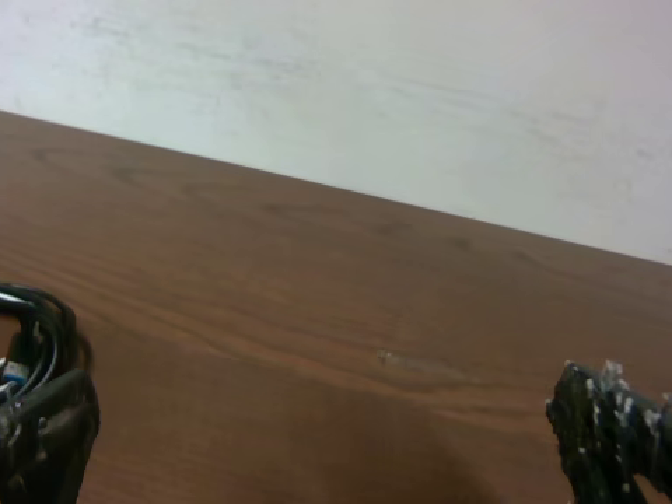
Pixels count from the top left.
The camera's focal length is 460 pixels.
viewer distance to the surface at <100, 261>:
39.3 cm
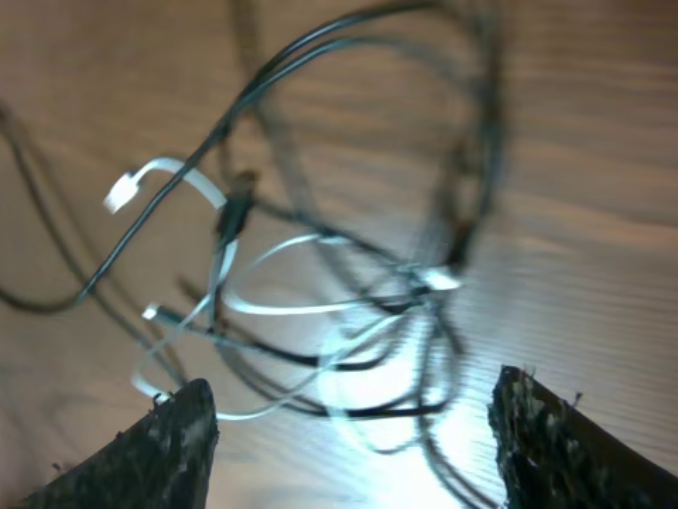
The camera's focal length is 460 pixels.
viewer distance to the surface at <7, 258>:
37.9 cm
